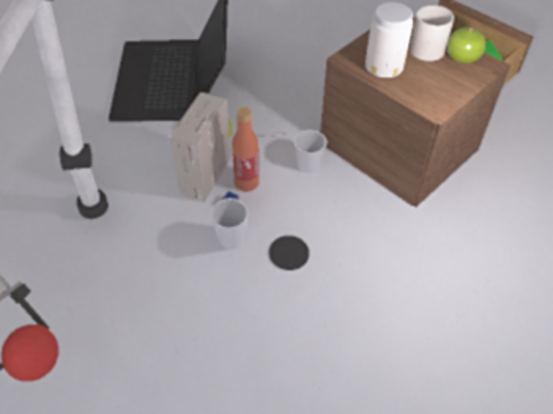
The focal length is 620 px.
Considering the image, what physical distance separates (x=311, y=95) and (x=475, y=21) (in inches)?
17.33

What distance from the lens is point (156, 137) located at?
1550 millimetres

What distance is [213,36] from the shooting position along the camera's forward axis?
1600 millimetres

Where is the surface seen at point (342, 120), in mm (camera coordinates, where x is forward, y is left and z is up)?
(1421, -151, 200)

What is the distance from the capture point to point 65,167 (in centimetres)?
125.2

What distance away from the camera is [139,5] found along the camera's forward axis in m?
1.906

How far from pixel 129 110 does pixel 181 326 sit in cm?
64.0

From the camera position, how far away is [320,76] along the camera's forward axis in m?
1.699

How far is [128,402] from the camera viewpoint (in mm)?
1142

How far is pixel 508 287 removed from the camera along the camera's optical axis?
1.304m

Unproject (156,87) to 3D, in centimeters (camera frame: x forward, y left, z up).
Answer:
(164.9, 32.8, 32.8)

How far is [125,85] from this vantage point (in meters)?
1.653

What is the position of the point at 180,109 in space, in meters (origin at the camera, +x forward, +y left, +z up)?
(1.598, 0.254, 0.258)

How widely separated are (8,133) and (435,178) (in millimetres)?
1073

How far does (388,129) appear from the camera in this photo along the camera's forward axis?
1.327 m

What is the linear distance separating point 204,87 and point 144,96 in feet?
0.629
